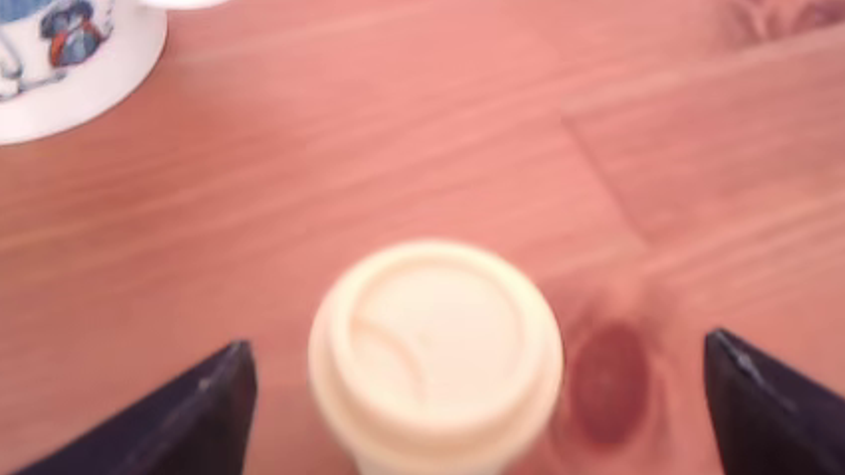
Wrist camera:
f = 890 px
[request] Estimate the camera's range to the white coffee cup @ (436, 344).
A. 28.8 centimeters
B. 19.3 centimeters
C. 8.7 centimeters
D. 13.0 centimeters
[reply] D
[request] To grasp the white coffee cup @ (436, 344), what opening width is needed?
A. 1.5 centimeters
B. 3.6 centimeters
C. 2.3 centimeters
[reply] B
